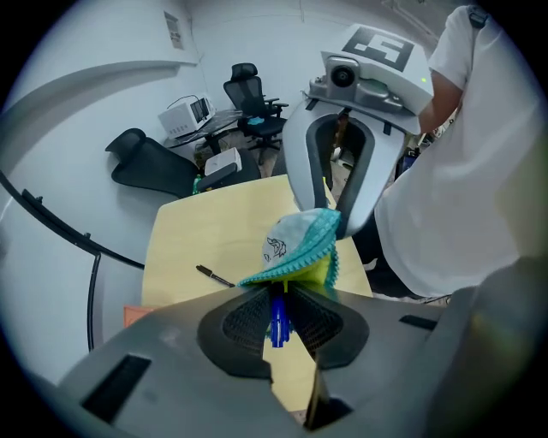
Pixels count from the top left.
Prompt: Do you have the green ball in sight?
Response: no

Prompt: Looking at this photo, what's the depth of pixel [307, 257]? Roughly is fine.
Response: 8 cm

